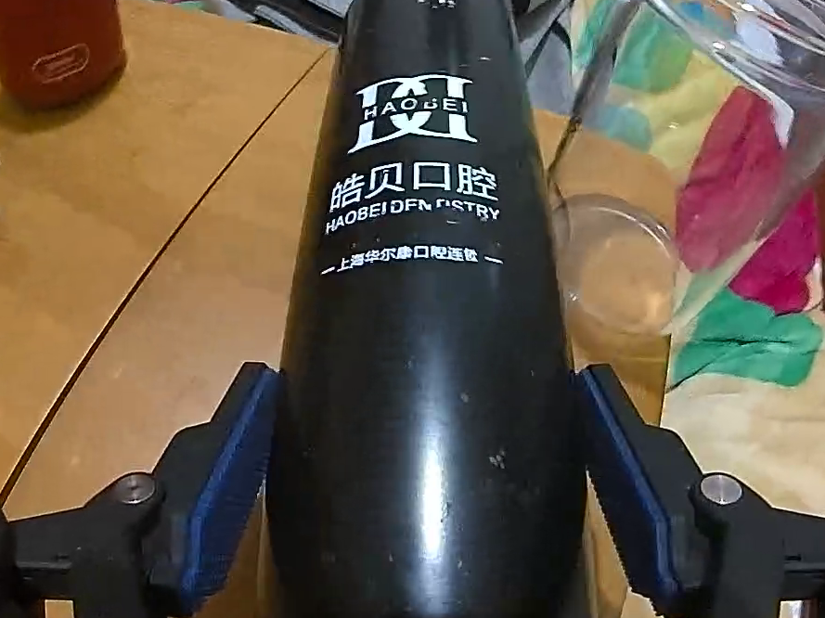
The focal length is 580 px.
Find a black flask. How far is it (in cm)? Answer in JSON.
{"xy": [425, 467], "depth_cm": 8.1}
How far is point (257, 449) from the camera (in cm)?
9.3
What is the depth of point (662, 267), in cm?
14.1
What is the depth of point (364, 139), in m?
0.125
